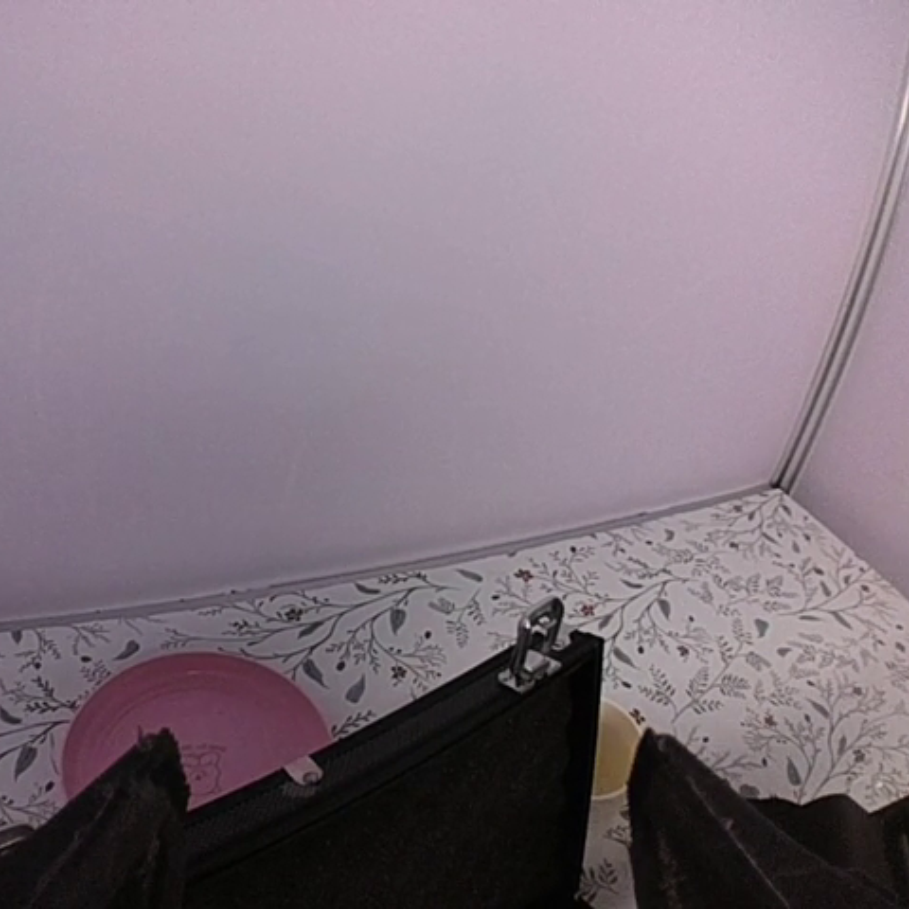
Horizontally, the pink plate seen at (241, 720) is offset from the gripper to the left.
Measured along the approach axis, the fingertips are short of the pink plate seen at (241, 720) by 10.1 inches.
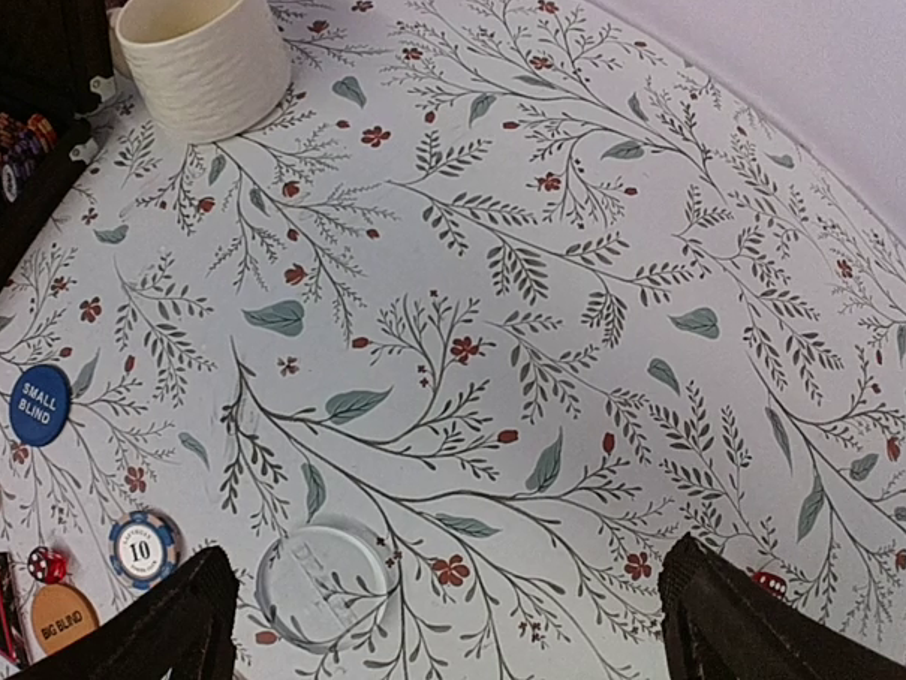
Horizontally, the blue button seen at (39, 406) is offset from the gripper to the left.
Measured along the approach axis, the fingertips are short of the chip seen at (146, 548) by 2.9 inches.
